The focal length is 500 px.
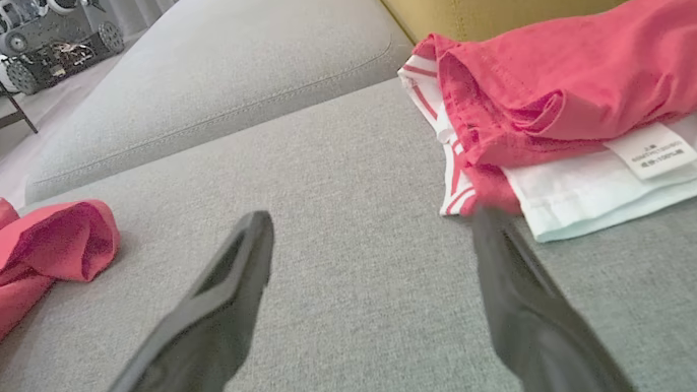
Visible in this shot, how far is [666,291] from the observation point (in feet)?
0.565

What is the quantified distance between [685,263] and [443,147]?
0.138 metres

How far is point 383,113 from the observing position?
35.8 centimetres

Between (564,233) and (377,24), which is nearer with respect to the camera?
(564,233)

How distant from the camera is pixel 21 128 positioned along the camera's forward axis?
2342 millimetres

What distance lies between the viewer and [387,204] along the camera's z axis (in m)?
0.259

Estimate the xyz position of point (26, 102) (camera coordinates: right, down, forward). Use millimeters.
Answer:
(-1809, -530, 2849)

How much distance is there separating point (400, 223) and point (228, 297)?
0.166 meters

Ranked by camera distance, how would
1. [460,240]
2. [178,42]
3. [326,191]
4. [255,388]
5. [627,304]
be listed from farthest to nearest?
[178,42]
[326,191]
[460,240]
[255,388]
[627,304]

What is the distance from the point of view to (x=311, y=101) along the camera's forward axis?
61.4cm

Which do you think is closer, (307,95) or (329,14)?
(307,95)

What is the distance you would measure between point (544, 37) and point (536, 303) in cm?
22.5

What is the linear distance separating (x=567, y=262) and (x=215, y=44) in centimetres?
68.1

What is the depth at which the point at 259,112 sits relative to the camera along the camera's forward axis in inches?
24.04

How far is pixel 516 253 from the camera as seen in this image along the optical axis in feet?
0.299

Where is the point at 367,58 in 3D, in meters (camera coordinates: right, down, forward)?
(0.024, -0.172, 0.620)

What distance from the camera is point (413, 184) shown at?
0.266 metres

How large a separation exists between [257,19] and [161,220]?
571mm

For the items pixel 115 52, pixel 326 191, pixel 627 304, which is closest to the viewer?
pixel 627 304

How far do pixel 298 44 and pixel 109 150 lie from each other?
275 millimetres

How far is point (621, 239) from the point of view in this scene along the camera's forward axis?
0.195 m

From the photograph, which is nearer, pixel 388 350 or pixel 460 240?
pixel 388 350

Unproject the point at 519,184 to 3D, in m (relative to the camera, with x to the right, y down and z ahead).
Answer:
(0.075, -0.005, 0.215)
